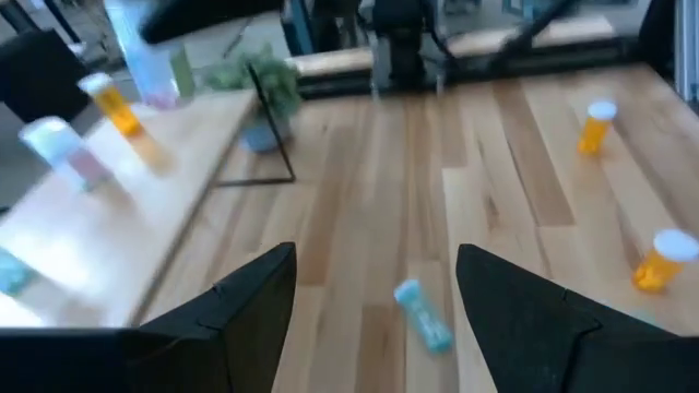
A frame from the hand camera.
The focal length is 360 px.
| the white cap @ <675, 245> lateral side | Right |
| move to the orange bottle @ <603, 108> in tool frame | 27.2 centimeters to the right / 1.7 centimeters up / 31.0 centimeters forward |
| the white cap @ <675, 245> camera range | 27.1 centimeters |
